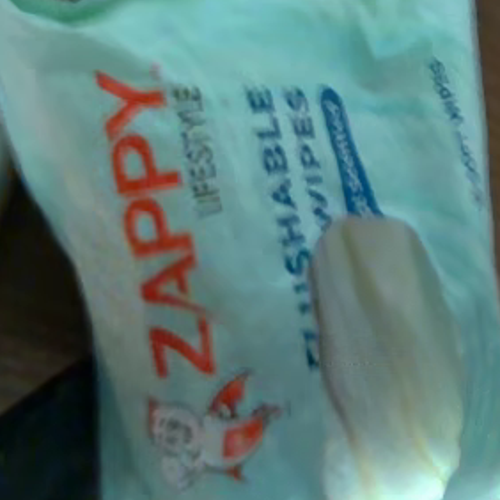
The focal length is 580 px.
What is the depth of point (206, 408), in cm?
6.2
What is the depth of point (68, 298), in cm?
9.0
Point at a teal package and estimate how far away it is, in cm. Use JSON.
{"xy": [238, 94], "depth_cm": 6.2}
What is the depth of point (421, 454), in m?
0.067
